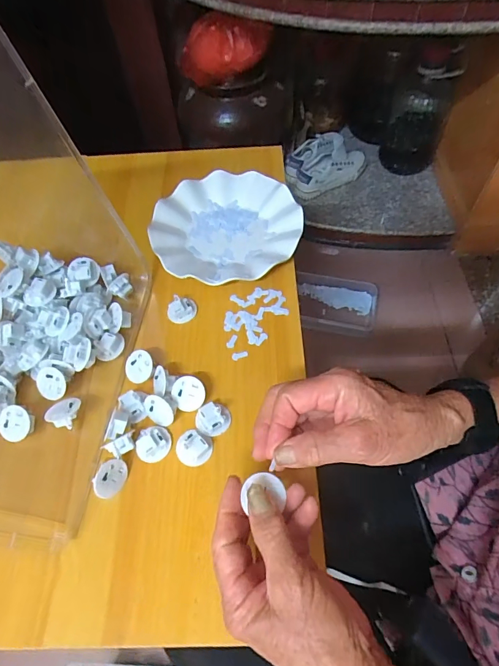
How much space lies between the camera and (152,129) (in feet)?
3.97

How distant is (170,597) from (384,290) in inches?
37.60

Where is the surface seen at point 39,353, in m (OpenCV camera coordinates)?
(-0.209, 0.020, 0.405)

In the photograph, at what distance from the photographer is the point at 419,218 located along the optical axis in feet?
3.71

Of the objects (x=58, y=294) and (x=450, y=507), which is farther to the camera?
(x=58, y=294)

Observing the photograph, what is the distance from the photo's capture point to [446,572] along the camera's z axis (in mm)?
346

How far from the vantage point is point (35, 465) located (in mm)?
382

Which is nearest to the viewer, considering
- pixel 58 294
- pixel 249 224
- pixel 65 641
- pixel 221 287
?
pixel 65 641

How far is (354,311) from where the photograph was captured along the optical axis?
1.05 m

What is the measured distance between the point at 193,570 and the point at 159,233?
1.198ft

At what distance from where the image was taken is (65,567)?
0.34m

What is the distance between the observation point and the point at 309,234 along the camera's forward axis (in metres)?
1.20

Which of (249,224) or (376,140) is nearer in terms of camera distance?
(249,224)

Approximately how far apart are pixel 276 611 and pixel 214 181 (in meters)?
0.49

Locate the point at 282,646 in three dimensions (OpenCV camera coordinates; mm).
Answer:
(19, 182, 237)

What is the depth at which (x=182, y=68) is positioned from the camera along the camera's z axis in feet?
3.39

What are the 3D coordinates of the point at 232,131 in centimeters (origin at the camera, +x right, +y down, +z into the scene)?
(-4.7, -54.6, 110.4)

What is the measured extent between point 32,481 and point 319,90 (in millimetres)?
1323

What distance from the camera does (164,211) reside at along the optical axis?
20.31 inches

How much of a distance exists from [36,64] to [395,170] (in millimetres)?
1034

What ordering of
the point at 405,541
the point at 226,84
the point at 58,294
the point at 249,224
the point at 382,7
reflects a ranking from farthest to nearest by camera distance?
the point at 226,84 > the point at 382,7 > the point at 249,224 > the point at 58,294 > the point at 405,541

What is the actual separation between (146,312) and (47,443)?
0.17 metres
